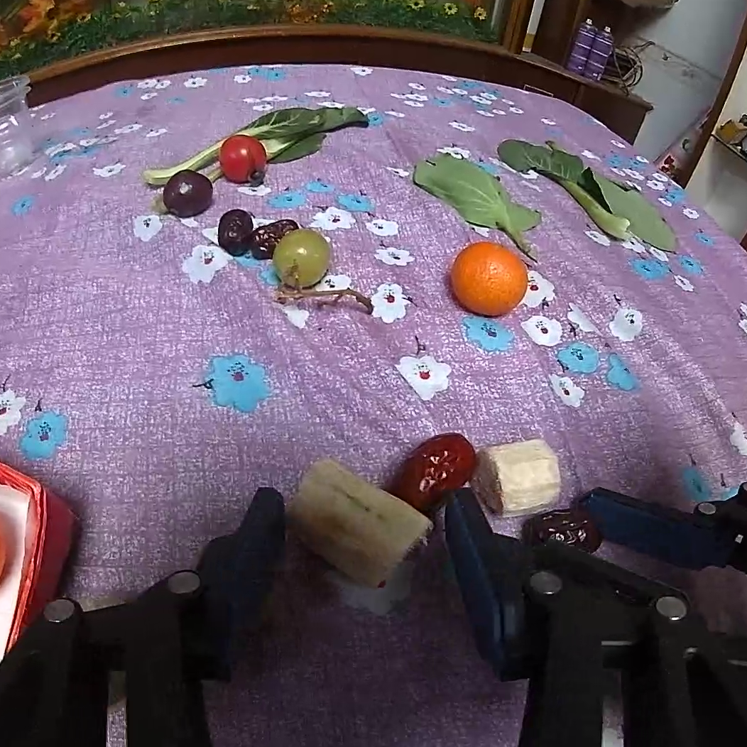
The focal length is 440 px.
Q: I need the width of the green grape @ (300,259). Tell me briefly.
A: 26 mm, roughly.
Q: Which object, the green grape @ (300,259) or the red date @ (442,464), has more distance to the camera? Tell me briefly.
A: It's the green grape.
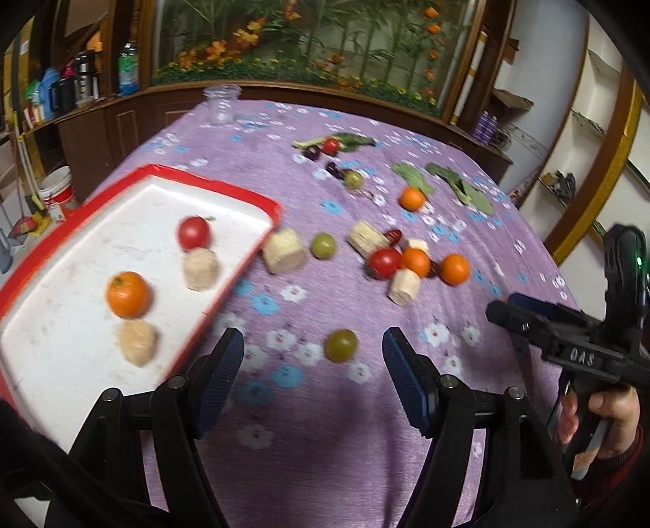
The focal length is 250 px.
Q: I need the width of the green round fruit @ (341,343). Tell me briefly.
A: 23 mm, roughly.
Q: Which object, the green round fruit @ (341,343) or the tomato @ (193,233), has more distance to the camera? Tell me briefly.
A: It's the tomato.
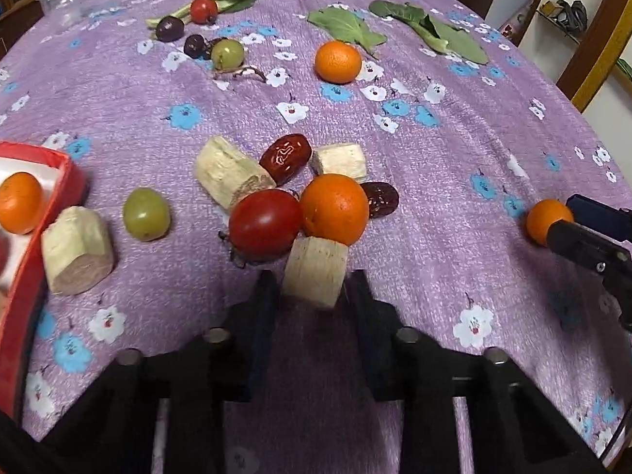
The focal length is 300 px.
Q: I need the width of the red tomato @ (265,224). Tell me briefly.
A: 32 mm, roughly.
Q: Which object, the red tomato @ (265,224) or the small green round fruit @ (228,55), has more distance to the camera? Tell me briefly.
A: It's the small green round fruit.
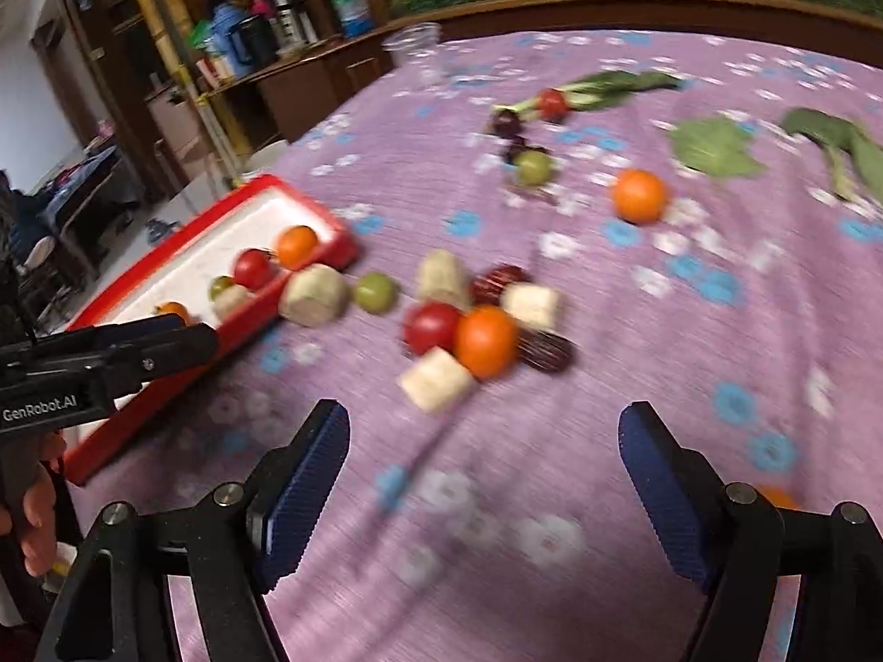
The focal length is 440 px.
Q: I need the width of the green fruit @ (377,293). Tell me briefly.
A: 26 mm, roughly.
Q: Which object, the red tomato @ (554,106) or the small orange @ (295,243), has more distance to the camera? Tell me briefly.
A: It's the red tomato.
